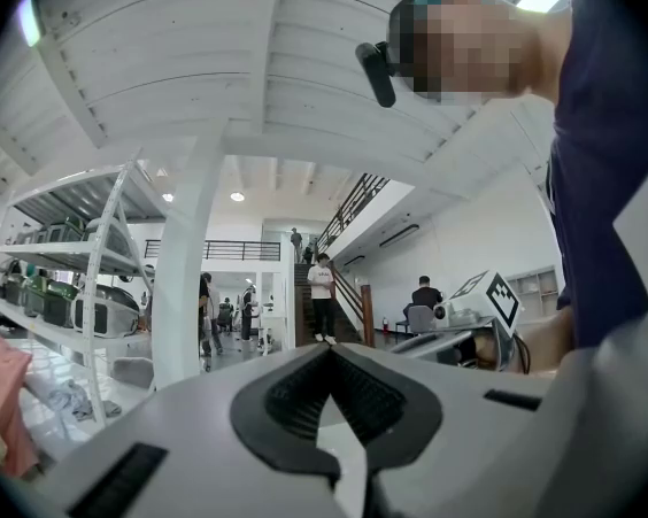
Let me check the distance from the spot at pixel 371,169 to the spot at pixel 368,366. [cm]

About 208.8 cm, straight-line.

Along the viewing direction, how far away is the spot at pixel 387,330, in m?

4.286 m, roughly.

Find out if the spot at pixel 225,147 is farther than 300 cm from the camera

no

